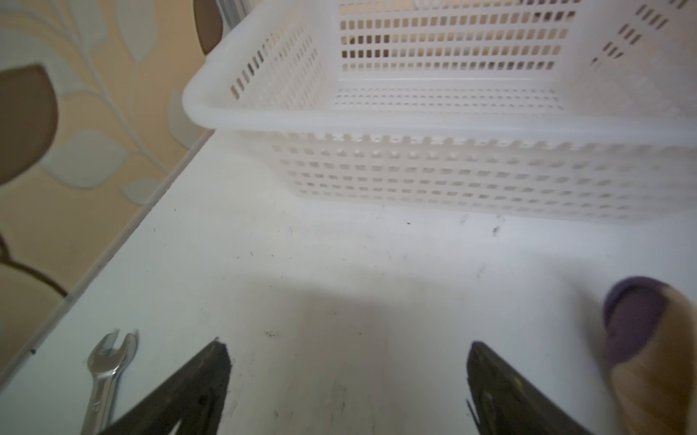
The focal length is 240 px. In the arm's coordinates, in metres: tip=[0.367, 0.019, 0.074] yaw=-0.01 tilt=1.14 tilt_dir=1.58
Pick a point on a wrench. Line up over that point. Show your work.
Wrench: at (106, 372)
Where the gripper would land: (353, 378)
Offset right in the picture: about -0.164 m
Offset up in the picture: about 0.005 m
Picture right, in the arm's axes = (cos(yaw), sin(yaw)) = (cos(-0.01), sin(-0.01)) = (1.000, -0.010)
Picture up, in the arm's axes = (-sin(yaw), cos(yaw)) = (0.010, 1.000)
Move = offset right * picture right + offset up * picture up = -0.164 * (1.000, -0.010) + 0.005 * (0.010, 1.000) = (-0.164, 0.007) m
New position = tip + move = (0.367, 0.019) + (-0.164, 0.007) = (0.203, 0.026) m
Distance to move = sqrt((-0.164)^2 + 0.007^2) = 0.164 m
Lined up before the move (within 0.02 m)? 0.164 >= 0.02, so no
